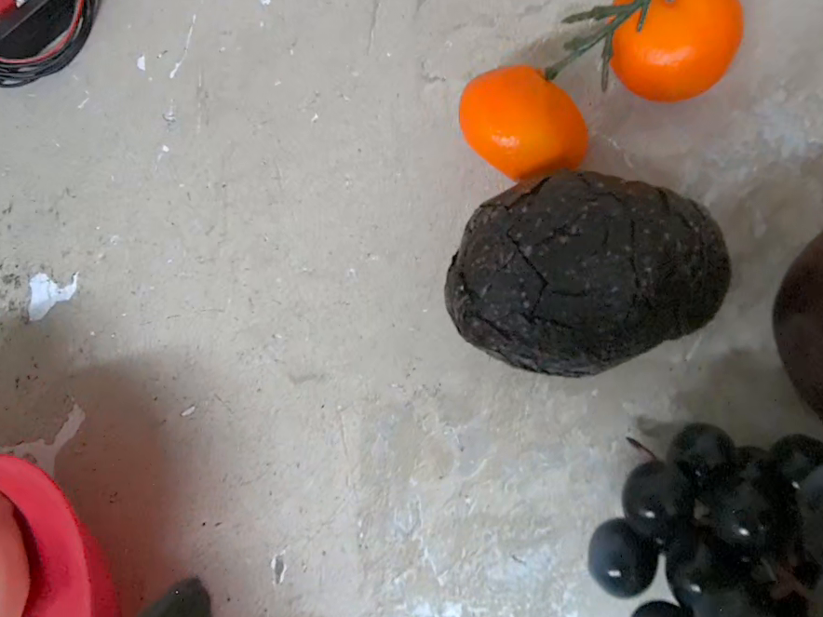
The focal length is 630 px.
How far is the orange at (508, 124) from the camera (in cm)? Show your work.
Real size ≈ 3.7 cm
Edge pixels: (464, 134), (578, 109)
Size in the image = sqrt((578 - 464)^2 + (134 - 109)^2) = 117 px
Distance from the camera = focal length * real size / size in the image = 630 * 3.7 / 117 = 19.9 cm
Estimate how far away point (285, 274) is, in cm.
25.3
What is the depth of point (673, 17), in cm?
19.2
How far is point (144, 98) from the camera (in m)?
0.297
